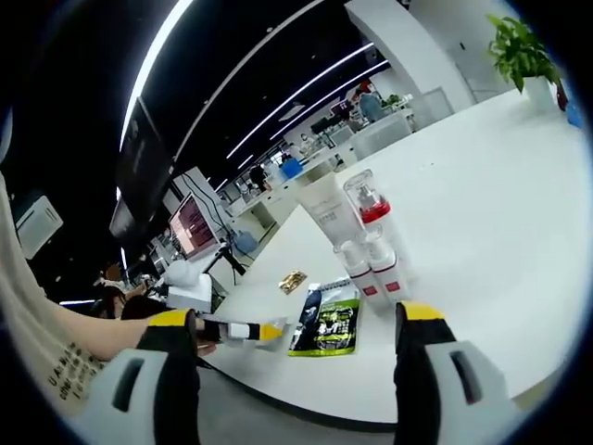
The depth of the spot at pixel x=234, y=203 exceeds that of the spot at pixel x=385, y=223 by 358 cm.
In this image, the depth of the spot at pixel x=414, y=121 is roughly 142 cm.
Given the spot at pixel x=291, y=203 and the spot at pixel x=211, y=362, the farther one from the lens is the spot at pixel x=291, y=203.
From where the picture was taken, the spot at pixel x=264, y=240 is about 369 cm away.
The depth at the spot at pixel x=277, y=123 is 501 cm.
